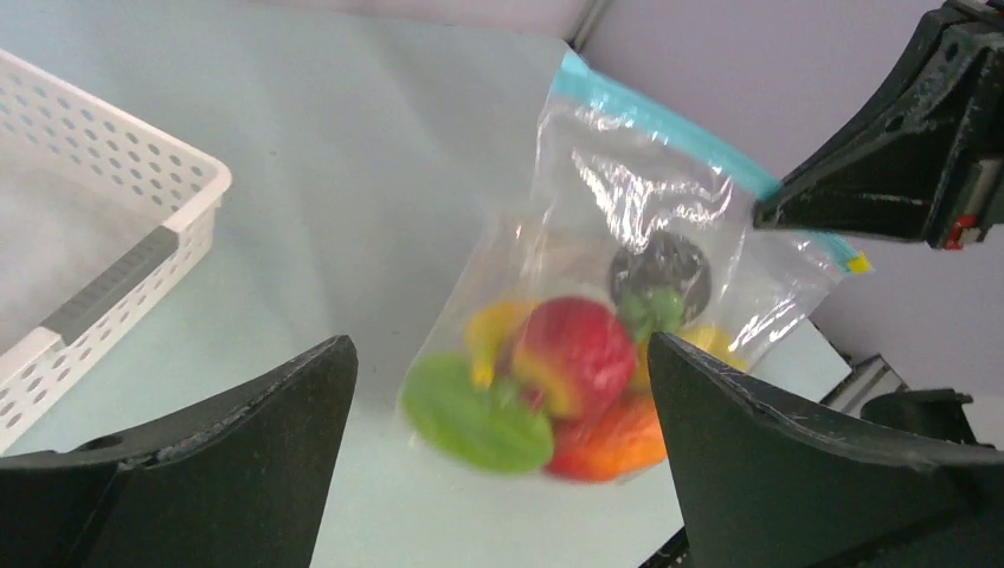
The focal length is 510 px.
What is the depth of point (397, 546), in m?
0.32
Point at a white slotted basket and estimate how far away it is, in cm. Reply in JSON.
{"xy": [68, 133], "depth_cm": 33.9}
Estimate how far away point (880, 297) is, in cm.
68.6
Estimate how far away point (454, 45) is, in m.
0.72
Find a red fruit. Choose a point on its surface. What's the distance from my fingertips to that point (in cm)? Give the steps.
Where the fingertips would meet: pixel (500, 349), depth ≈ 14.9 cm
Red fruit: pixel (573, 348), depth ≈ 27.8 cm
Ahead = object depth − fingertip depth = 27.8 − 14.9 = 12.9 cm
Right of the fingertips ≈ 3.9 cm
Down from the fingertips ≈ 1.6 cm
Distance = √(ahead² + right² + down²) = √(12.9² + 3.9² + 1.6²) = 13.6 cm
